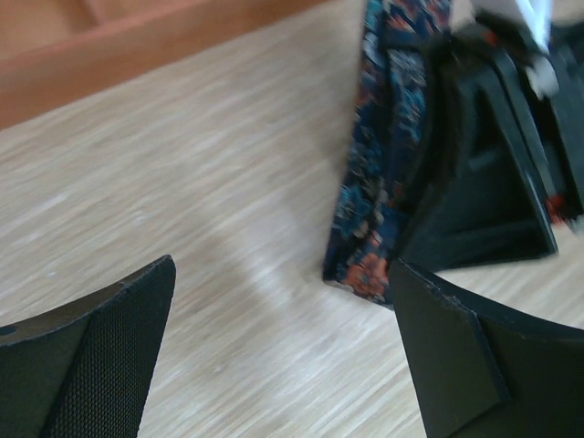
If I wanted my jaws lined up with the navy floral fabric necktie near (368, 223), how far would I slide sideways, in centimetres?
Right: 5.3 cm
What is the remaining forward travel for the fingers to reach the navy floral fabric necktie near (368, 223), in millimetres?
66 mm
